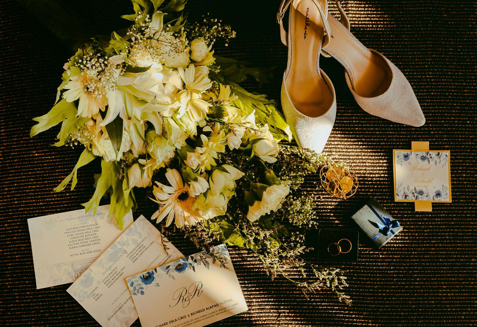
> Estimate the gold wire sphere ornament at (339, 179)'s real width, not how big it looks in the image.
(A) 3.0cm
(B) 6.4cm
(B)
> How broad is the white cardstock card at (115, 270)?
(A) 11.7cm
(B) 6.0cm
(A)
> I'm wondering whether the gray gift box at (376, 222) is less wide than 7cm.
(A) No
(B) Yes
(B)
